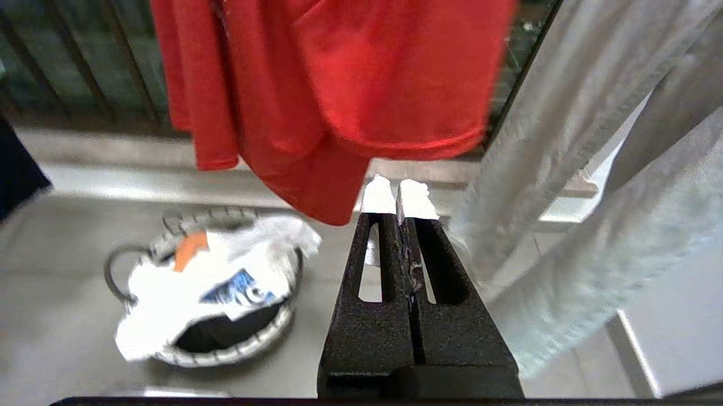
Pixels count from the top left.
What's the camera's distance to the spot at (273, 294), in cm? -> 81.5
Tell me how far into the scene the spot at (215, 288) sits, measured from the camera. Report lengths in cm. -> 81.8
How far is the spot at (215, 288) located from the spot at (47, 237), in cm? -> 78.3
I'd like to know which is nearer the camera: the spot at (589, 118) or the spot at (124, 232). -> spot at (589, 118)
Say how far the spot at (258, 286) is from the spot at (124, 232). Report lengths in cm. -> 67.4
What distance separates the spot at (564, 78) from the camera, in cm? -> 49.4
